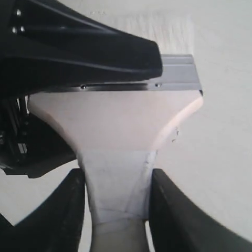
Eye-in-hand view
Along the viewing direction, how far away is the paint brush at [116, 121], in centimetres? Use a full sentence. From the lens, the paint brush at [116, 121] is about 10.7cm away.
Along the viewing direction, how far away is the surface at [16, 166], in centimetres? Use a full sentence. From the lens, the surface at [16, 166] is about 14.5cm away.
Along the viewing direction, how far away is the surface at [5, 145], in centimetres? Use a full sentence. From the lens, the surface at [5, 145] is about 13.1cm away.
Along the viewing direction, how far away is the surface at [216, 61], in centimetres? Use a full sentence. From the lens, the surface at [216, 61] is about 28.9cm away.
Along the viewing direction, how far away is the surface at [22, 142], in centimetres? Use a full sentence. From the lens, the surface at [22, 142] is about 14.0cm away.
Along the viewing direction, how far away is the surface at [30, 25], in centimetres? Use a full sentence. From the lens, the surface at [30, 25] is about 11.5cm away.
